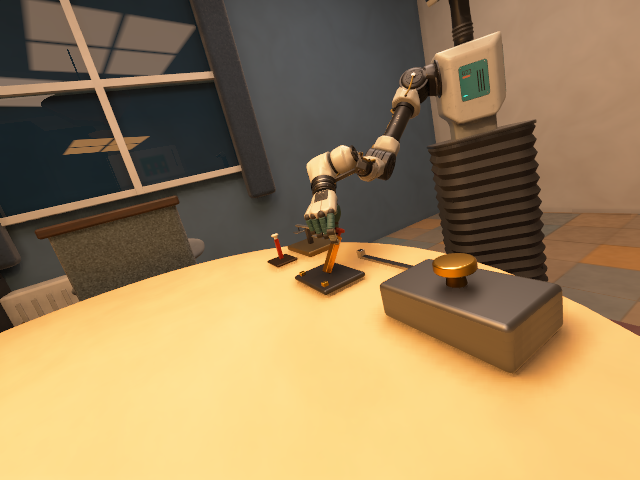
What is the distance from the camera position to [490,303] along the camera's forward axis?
339mm

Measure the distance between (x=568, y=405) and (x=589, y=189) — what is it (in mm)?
3242

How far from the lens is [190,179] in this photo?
229.7 cm

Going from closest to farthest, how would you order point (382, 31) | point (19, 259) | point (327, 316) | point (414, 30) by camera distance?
point (327, 316) < point (19, 259) < point (382, 31) < point (414, 30)

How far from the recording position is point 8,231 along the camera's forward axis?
73.86 inches

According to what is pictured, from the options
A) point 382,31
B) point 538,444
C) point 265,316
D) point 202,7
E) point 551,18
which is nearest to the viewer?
point 538,444

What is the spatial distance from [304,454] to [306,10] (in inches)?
132.84

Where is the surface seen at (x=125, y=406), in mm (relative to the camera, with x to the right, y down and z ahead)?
(-278, 238, 415)

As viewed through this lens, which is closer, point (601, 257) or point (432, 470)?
point (432, 470)

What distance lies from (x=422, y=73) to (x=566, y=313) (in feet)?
3.022

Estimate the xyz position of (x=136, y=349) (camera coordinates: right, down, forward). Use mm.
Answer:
(-364, 217, 577)

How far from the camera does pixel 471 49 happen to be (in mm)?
941

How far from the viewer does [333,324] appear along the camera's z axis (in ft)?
1.609

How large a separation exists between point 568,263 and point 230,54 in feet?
9.387

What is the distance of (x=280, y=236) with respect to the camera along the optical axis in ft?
9.216

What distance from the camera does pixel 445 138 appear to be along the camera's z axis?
3.603 m

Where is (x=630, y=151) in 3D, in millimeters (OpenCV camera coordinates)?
(2459, -701, 2299)

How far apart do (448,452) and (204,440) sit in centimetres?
25.5

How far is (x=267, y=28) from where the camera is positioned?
254.7 cm

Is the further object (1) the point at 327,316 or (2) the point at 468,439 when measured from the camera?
(1) the point at 327,316

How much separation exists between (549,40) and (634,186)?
4.618 feet

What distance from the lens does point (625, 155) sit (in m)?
2.330

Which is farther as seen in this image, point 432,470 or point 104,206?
point 104,206
